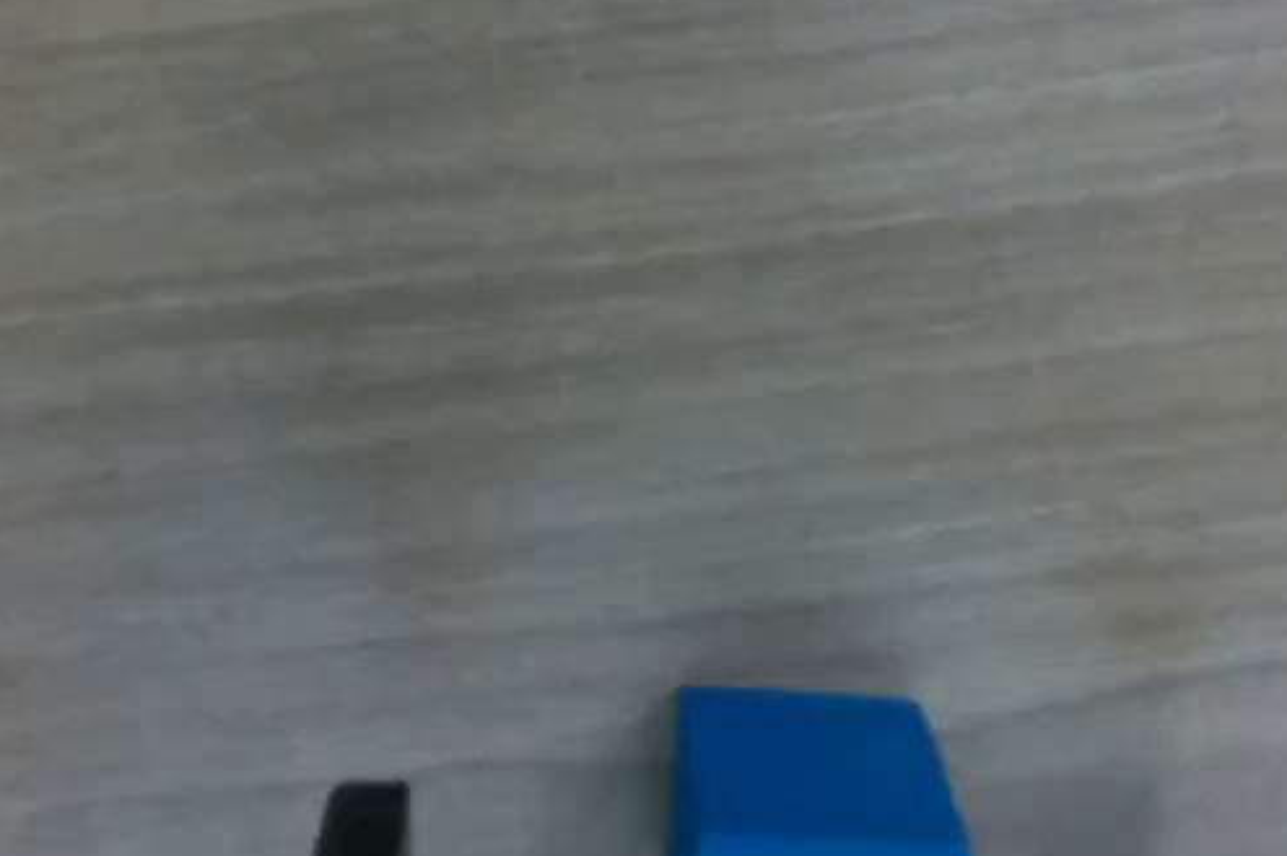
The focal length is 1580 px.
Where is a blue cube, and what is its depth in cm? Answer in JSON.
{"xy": [808, 792], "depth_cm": 15.1}
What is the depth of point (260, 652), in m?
0.168
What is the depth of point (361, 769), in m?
0.172
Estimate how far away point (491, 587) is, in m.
0.166
